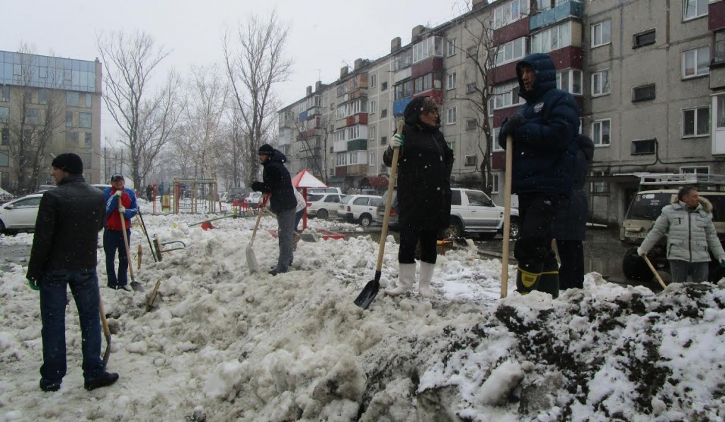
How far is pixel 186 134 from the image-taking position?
142 feet

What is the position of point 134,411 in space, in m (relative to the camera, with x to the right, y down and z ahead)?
(-1.58, 1.39, 3.38)

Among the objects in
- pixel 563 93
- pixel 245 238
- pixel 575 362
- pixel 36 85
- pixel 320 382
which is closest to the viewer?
pixel 575 362

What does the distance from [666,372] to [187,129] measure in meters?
43.8

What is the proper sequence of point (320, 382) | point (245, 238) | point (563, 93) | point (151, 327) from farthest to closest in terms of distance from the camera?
point (245, 238) > point (151, 327) > point (563, 93) > point (320, 382)

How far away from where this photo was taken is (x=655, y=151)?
892 inches

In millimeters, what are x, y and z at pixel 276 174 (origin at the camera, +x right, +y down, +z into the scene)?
(-1140, -483, 6473)

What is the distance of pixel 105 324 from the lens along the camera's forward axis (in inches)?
171

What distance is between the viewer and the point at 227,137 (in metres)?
48.6

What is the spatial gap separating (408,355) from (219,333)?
2654 mm

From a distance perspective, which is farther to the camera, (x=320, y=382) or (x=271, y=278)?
(x=271, y=278)

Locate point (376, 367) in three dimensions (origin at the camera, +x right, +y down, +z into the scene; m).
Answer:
(0.08, 0.88, 2.74)

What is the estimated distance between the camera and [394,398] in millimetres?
2385

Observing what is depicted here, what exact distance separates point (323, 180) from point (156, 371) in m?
45.6

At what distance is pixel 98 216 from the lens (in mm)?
4078

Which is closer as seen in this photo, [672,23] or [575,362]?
[575,362]

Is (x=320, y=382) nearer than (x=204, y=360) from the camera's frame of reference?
Yes

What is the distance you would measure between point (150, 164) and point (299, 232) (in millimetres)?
32711

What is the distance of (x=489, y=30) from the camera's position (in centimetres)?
2750

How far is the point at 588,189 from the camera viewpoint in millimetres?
25625

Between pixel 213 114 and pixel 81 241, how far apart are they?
35.7m

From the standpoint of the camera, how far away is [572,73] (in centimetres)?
2577

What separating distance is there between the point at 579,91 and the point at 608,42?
107 inches
